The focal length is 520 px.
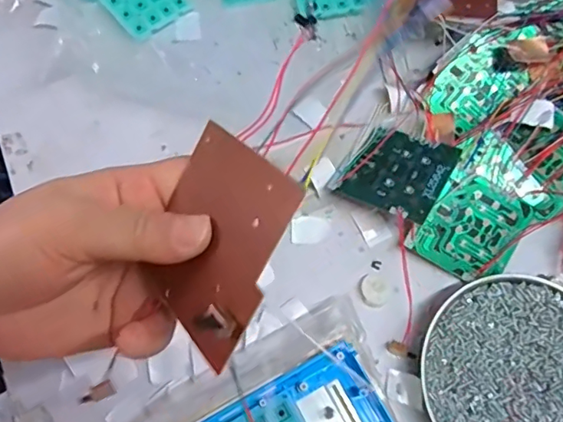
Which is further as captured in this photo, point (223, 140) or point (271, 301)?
point (271, 301)

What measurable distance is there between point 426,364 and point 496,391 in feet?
0.154

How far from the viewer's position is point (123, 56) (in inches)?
16.02

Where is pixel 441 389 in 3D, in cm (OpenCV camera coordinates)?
(10.3, 11.5, 33.3)

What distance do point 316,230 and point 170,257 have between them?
0.197m

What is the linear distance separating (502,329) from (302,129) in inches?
7.91

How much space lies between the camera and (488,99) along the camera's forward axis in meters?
0.405

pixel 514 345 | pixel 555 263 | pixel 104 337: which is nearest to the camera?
pixel 104 337

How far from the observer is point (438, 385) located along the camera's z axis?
0.334 meters

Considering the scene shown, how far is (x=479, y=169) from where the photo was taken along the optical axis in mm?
377

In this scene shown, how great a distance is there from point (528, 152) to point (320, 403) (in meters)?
0.235

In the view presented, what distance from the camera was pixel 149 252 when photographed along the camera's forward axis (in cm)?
19.6

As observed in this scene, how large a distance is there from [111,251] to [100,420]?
0.185 m

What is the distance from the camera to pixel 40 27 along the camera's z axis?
41.4 centimetres

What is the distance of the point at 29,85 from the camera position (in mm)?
394

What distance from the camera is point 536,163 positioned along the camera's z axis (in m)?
0.376

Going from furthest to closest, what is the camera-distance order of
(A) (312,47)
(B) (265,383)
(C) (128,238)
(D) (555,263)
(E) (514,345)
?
(A) (312,47)
(D) (555,263)
(E) (514,345)
(B) (265,383)
(C) (128,238)

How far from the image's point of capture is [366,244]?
38.1 centimetres

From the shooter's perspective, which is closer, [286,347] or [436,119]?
[286,347]

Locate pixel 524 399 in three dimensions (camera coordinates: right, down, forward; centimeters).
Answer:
(15.5, 12.0, 32.9)

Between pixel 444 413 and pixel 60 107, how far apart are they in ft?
1.142

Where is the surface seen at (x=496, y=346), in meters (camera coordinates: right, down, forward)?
(0.143, 0.090, 0.343)

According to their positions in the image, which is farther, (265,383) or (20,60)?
(20,60)
